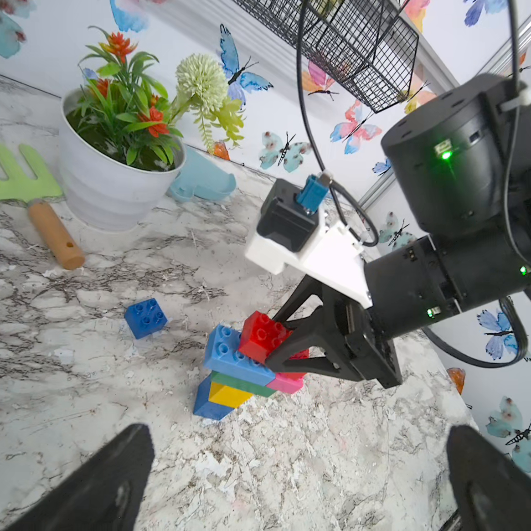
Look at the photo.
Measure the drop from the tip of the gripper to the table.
256 mm

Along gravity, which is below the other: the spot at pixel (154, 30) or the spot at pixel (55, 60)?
The spot at pixel (55, 60)

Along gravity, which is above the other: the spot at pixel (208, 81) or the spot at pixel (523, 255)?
The spot at pixel (523, 255)

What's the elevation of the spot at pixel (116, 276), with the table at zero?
0 mm

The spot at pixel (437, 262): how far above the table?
286 mm

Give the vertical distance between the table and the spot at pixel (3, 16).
57 mm

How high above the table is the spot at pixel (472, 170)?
331 mm

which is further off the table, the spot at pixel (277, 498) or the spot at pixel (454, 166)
The spot at pixel (454, 166)

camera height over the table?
338 mm

